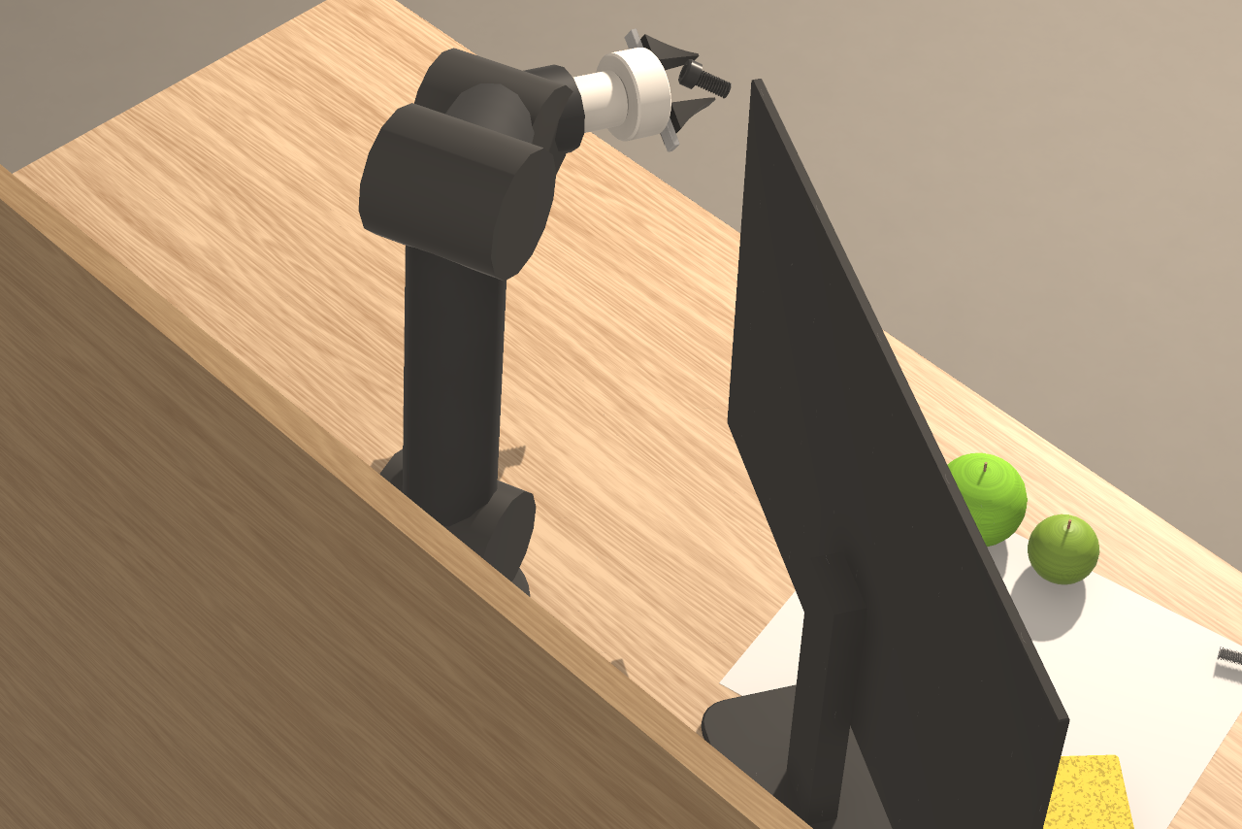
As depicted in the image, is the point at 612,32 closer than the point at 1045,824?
No

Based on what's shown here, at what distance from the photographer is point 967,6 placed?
3847mm

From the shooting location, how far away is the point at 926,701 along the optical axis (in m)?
1.710

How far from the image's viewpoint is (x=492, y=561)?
6.617 feet

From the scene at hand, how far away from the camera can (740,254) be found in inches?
78.11

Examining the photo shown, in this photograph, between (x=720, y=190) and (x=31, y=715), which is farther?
(x=720, y=190)

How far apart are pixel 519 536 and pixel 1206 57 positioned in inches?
81.48

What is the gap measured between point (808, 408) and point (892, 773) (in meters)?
0.277

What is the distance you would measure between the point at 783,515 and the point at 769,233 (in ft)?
0.811

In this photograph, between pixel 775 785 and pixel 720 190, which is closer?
pixel 775 785

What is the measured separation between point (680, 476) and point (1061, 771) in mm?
460

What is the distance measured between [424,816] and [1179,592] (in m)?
0.821

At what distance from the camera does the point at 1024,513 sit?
7.178ft

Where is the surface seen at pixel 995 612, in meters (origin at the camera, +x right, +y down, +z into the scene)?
(0.230, 0.121, 1.534)

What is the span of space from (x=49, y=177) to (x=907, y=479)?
119.8 cm

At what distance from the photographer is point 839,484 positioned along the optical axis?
1.824 m

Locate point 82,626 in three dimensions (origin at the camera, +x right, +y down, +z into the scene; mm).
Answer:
(-429, 169, 1988)

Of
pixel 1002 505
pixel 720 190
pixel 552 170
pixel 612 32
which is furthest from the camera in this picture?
pixel 612 32

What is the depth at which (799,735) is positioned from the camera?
6.468 feet

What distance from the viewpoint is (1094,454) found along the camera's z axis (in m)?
3.210

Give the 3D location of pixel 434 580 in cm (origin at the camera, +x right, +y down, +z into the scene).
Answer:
(-10.9, 9.6, 144.9)

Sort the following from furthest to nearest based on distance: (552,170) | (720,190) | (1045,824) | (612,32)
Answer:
(612,32) → (720,190) → (1045,824) → (552,170)

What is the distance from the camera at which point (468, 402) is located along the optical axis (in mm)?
1920
